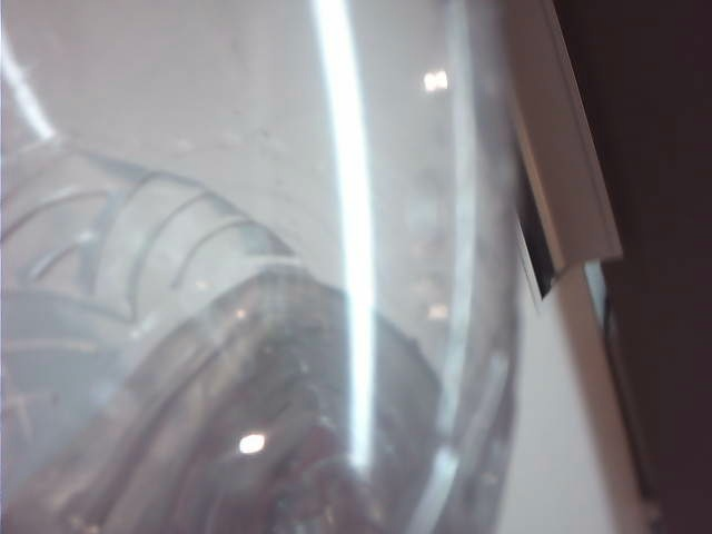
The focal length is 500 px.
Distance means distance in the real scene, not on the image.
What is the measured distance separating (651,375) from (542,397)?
0.23 meters

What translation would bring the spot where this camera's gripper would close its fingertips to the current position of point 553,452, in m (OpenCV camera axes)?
(0.169, 0.119, 0.330)

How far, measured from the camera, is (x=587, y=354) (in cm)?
53.0

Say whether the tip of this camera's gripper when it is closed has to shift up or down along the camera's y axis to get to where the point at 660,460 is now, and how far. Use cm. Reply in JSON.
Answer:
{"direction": "down", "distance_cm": 19.2}

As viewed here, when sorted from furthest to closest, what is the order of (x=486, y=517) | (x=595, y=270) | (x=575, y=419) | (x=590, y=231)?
1. (x=595, y=270)
2. (x=590, y=231)
3. (x=575, y=419)
4. (x=486, y=517)

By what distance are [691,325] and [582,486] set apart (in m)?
0.21

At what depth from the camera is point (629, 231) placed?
0.53 metres

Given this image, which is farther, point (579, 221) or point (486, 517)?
point (579, 221)

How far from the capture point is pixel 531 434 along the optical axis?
399 mm

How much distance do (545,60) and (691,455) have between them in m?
0.47

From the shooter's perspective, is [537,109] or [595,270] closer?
[537,109]

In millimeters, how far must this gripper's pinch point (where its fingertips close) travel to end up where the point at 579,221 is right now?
503

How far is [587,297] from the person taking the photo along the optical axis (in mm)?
561

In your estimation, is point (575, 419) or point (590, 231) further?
point (590, 231)

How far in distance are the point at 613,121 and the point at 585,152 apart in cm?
3.8

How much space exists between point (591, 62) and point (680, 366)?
1.099ft

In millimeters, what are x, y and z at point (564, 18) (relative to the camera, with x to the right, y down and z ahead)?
(197, -241, 496)

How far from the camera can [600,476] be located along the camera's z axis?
49.9 centimetres

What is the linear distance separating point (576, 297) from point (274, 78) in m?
0.40

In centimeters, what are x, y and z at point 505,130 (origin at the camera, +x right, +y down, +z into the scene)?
(13.4, -12.6, 47.4)

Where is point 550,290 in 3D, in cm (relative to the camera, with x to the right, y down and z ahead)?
(17.8, 2.4, 48.2)

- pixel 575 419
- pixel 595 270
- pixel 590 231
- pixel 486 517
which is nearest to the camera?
pixel 486 517

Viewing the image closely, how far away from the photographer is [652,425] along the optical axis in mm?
590

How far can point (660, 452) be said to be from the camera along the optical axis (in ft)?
1.95

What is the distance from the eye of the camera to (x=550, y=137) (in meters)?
0.52

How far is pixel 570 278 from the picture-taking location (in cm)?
52.8
